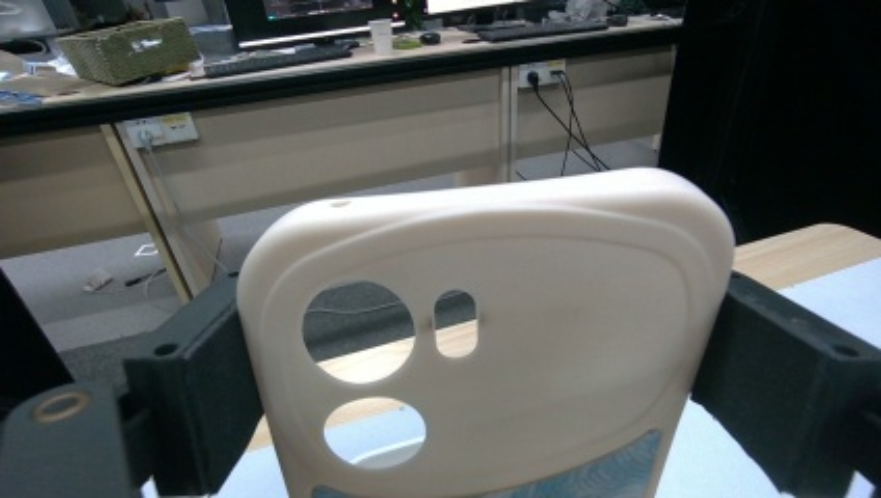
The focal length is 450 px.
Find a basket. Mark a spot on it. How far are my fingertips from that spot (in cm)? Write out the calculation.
Where the fingertips would meet: at (477, 279), depth: about 11.4 cm
Basket: at (129, 52), depth: about 130.8 cm
Ahead = object depth - fingertip depth = 130.8 - 11.4 = 119.4 cm
Right of the fingertips: about -91.6 cm
Down from the fingertips: about -58.5 cm
Distance = sqrt(ahead^2 + right^2 + down^2) = sqrt(119.4^2 + (-91.6)^2 + (-58.5)^2) = 161.5 cm
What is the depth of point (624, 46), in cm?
108.0
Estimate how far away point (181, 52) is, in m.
1.407
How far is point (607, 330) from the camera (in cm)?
7.8
